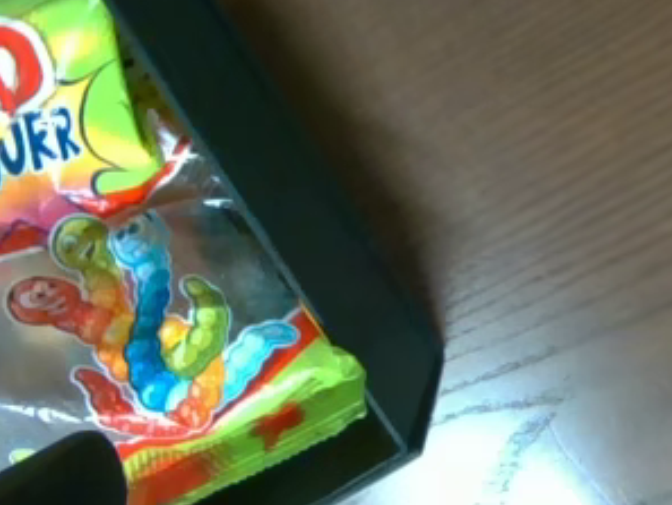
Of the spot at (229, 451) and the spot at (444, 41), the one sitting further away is the spot at (444, 41).
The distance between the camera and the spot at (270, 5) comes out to 26 cm.
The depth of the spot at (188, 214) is 21 cm.
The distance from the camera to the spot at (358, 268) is 24 cm.
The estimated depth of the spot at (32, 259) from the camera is 20 cm.
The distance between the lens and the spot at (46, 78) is 20 cm.
